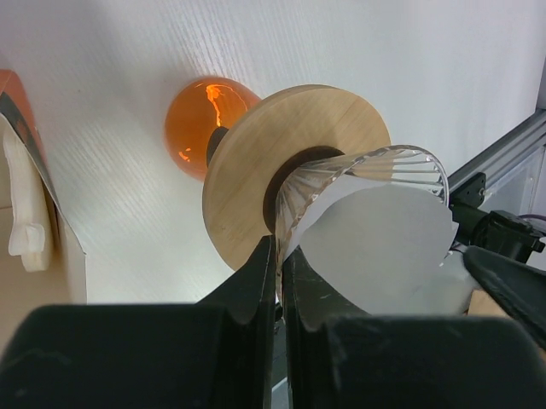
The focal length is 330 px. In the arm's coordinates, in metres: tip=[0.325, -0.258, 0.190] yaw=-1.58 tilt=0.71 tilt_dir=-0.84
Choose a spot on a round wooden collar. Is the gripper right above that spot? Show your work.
Round wooden collar: at (300, 118)
Going straight down, the gripper lands at: (252, 225)
Offset right in the image ~ 0.025 m
Offset up in the image ~ 0.051 m
Image right, in the arm's axes = (cos(yaw), sin(yaw)) = (cos(-1.58), sin(-1.58)) = (-0.009, -1.000)
Image up, in the arm's axes = (-sin(yaw), cos(yaw)) = (1.000, -0.009)
Move = offset right * image right + offset up * image up = 0.025 * (-0.009, -1.000) + 0.051 * (1.000, -0.009) = (0.051, -0.025) m
Goal = tip + move = (0.325, -0.258) + (0.051, -0.025) = (0.376, -0.283) m
Distance to move = sqrt(0.051**2 + (-0.025)**2) = 0.057 m
Lined up (within 0.02 m)? 0.057 >= 0.02, so no
